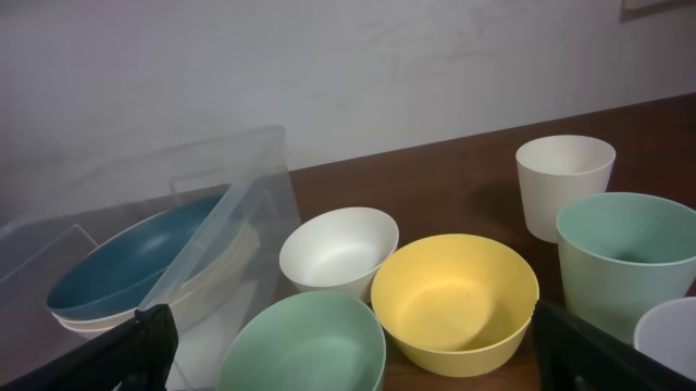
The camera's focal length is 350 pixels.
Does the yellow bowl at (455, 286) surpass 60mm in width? yes
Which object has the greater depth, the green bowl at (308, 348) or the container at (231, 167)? the container
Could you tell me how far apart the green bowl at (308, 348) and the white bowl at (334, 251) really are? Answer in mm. 125mm
